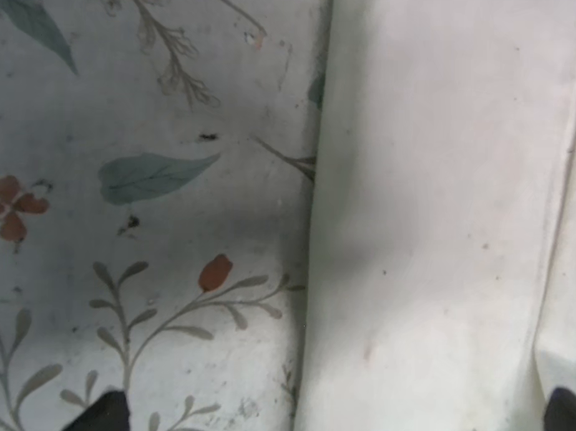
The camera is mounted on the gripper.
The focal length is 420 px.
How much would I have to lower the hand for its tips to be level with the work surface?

Roughly 46 mm.

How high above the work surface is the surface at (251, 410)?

Roughly 0 mm.

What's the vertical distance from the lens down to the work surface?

Roughly 127 mm.

